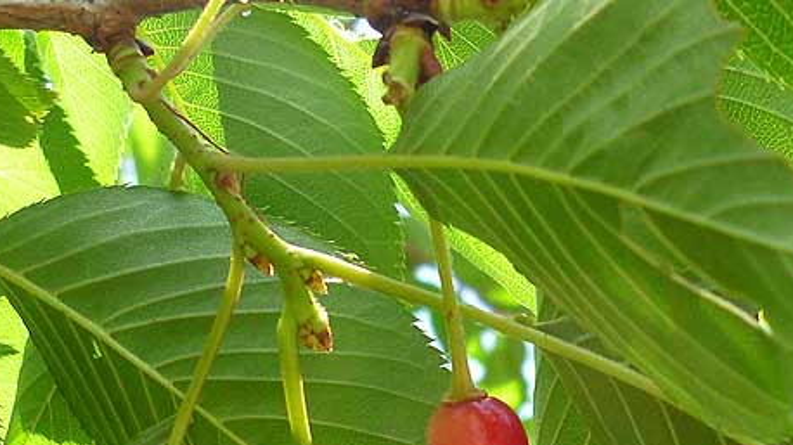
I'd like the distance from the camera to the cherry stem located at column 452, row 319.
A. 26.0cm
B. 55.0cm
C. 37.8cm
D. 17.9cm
A
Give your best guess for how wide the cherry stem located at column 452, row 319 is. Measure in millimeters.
2mm
